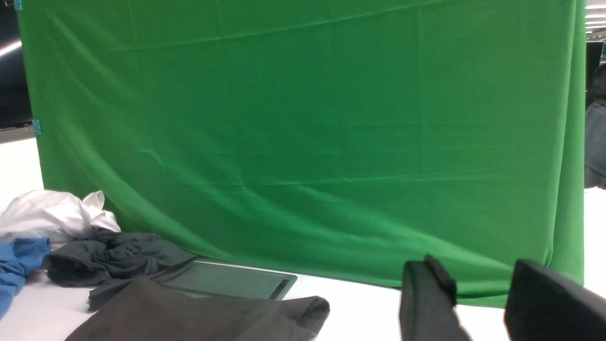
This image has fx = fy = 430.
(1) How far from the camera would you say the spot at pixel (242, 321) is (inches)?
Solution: 25.2 inches
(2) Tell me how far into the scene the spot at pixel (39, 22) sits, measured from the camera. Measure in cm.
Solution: 89.5 centimeters
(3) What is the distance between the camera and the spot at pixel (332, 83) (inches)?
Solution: 26.2 inches
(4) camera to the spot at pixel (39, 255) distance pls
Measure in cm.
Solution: 79.3 centimeters
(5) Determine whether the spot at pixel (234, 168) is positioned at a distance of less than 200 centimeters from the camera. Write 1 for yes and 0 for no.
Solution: 1
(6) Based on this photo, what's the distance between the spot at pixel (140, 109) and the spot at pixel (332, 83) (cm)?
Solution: 40.1 centimeters
